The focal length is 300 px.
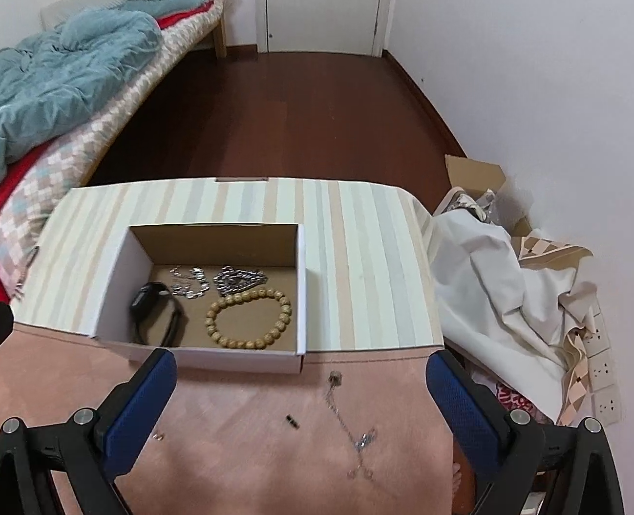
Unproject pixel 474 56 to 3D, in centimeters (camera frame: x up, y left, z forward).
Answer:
(81.0, -64.6, 89.2)

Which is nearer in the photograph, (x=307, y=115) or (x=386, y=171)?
(x=386, y=171)

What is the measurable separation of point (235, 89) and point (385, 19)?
1257mm

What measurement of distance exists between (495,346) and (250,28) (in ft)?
7.672

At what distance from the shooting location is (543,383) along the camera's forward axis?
474 mm

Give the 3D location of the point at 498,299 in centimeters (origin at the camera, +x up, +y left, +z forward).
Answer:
(-9.0, -40.3, 57.4)

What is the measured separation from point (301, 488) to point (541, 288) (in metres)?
0.621

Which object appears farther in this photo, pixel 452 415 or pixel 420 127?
pixel 420 127

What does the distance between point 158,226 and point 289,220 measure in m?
0.158

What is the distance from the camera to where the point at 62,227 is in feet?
1.111

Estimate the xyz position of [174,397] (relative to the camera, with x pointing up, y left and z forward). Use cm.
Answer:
(-13.2, 13.4, 23.9)

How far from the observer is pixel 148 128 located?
1226 millimetres

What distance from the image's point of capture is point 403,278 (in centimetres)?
33.0

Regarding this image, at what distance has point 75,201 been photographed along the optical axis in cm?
37.0

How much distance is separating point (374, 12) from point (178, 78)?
145.3cm

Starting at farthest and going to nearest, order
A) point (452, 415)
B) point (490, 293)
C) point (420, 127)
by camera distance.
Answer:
point (420, 127), point (490, 293), point (452, 415)

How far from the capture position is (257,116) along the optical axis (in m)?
1.296

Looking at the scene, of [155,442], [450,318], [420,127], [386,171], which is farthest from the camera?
[420,127]

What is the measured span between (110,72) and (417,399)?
913 millimetres

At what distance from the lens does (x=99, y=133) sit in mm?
519

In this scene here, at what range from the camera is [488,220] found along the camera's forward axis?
764mm

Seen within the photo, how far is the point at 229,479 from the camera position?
20.3cm

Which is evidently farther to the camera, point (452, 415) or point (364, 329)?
point (364, 329)
